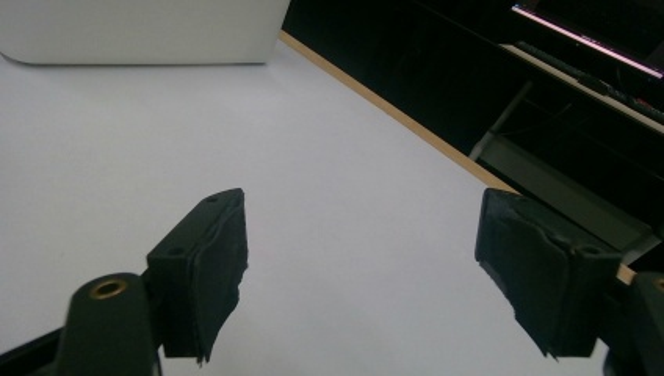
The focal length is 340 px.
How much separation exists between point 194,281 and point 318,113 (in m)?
0.34

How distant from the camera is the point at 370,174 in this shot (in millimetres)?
332

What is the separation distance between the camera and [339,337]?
18.9 centimetres

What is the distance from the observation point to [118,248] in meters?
0.18

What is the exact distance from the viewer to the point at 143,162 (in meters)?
0.23

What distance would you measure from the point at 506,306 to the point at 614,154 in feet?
5.77

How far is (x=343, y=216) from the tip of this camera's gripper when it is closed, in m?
0.16

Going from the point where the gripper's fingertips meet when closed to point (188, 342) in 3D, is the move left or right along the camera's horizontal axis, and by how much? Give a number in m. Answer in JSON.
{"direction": "left", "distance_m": 0.037}

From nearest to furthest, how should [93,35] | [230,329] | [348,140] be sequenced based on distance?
[230,329] → [93,35] → [348,140]

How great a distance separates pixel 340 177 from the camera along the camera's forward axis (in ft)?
1.02

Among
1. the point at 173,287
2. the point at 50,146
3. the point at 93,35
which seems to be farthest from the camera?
the point at 93,35

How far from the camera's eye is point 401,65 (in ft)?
4.95

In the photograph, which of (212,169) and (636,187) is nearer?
(212,169)

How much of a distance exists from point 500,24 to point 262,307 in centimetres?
171.0

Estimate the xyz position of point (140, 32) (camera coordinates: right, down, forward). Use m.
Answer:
(-0.168, -0.139, 0.298)

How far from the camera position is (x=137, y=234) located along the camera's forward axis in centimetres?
19.0

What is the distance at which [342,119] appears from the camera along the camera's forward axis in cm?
40.1

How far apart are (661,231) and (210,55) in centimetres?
175.1

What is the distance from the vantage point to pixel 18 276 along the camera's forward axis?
152 millimetres

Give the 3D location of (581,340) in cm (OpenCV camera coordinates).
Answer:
(5.4, 3.3, 7.2)

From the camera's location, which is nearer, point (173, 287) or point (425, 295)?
point (173, 287)

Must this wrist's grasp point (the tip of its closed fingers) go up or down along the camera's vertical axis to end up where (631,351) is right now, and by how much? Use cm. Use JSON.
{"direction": "down", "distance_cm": 2.2}

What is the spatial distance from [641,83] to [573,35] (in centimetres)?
30.2

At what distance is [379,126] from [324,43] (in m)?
1.37

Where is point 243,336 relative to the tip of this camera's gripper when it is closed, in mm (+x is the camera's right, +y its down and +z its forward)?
(-53, 65, 57)

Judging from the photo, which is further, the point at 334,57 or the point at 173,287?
the point at 334,57

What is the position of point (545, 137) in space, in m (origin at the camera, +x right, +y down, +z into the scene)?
(1.076, -0.260, 1.686)
